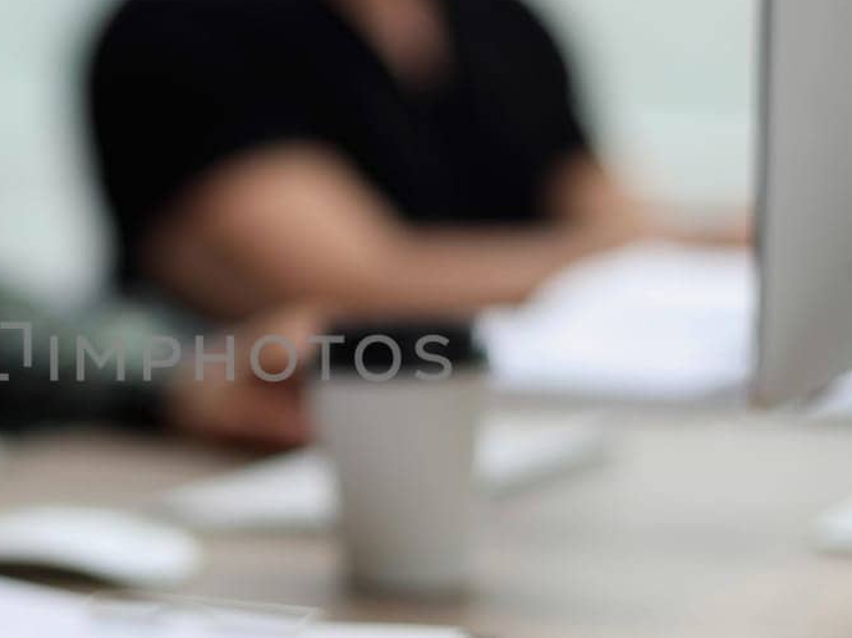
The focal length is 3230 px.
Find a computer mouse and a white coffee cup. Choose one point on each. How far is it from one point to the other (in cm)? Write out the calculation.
Computer mouse: pixel (76, 545), depth ~ 123.5 cm
White coffee cup: pixel (404, 471), depth ~ 119.5 cm
Offset across the image ~ 12.6 cm
Depth offset = 123.5 - 119.5 = 4.0 cm
Distance = sqrt(offset across the image**2 + depth offset**2) = sqrt(12.6**2 + 4.0**2) = 13.2 cm
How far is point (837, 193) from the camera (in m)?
1.122
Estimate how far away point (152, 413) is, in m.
1.617
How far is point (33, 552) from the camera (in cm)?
124.1
